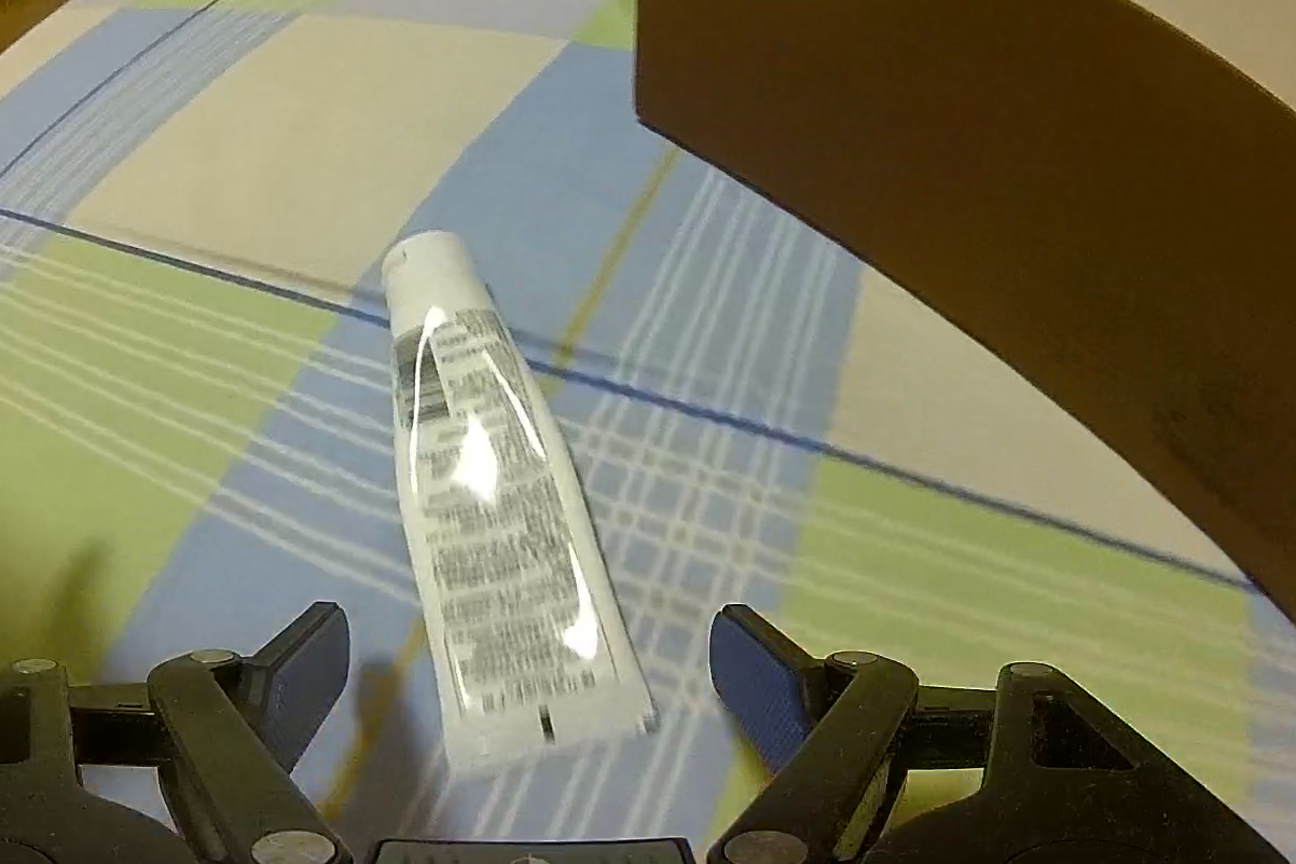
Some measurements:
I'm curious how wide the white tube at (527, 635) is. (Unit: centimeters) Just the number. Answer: 4.2
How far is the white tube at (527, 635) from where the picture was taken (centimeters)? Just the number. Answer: 17.0
